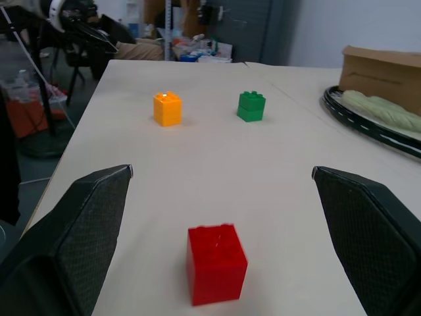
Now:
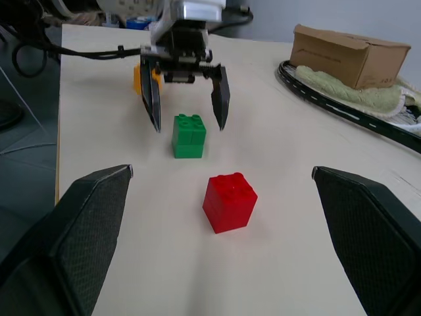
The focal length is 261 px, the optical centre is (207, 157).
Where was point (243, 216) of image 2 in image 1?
[231, 287]
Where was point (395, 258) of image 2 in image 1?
on the gripper
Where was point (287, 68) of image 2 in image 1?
[334, 94]
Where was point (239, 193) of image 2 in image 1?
[223, 255]
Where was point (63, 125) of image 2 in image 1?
[68, 155]
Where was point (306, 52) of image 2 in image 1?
[358, 76]
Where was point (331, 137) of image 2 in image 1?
[384, 177]
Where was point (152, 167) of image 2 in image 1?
[143, 207]
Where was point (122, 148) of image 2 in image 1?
hidden
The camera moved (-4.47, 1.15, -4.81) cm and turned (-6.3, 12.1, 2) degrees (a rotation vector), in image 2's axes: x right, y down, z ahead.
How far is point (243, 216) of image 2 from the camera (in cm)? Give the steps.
Same point in image 1: (231, 287)
Lens distortion: small
Without the rotation = (231, 287) rotated by (6.3, -12.1, -2) degrees = (180, 253)
Parallax in x = 180 - 243 = -63 px
Pixels from centre = 180 - 207 = -27 px
Depth = (focal length · move right - pixels from centre · move ahead) / parallax = (261 · (-4.47) - (-27) · (-4.81)) / (-63) = (-1166.67 - 129.87) / (-63) = -1296.54 / (-63) = 20.6 cm
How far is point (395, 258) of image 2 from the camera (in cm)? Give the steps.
Same point in image 1: it moves with the camera, so can't triangulate
Estimated depth ≈ 5.9 cm
